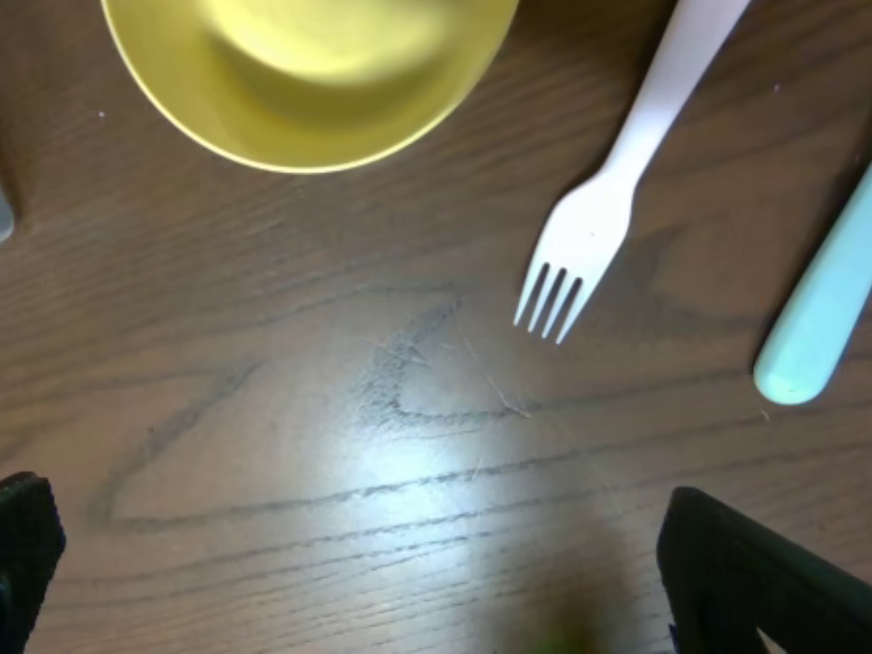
Give the end-effector-frame move to the yellow bowl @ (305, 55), all three parts. Use m.

0.016 to the left, 0.059 up and 0.160 forward

